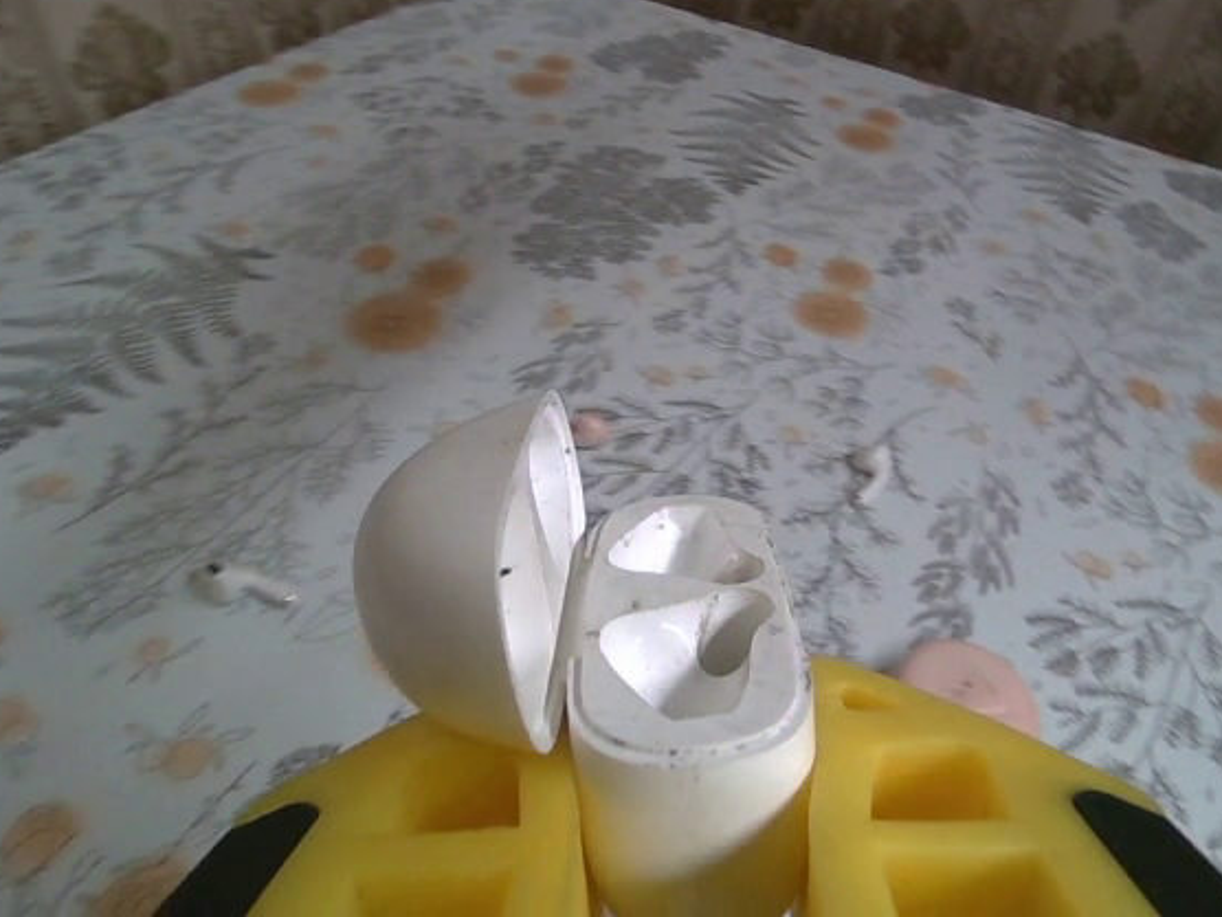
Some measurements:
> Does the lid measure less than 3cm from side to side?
Yes
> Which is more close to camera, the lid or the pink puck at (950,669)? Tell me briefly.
The lid, I think.
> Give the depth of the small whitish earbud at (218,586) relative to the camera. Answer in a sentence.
It's roughly 29.0cm from the lens.
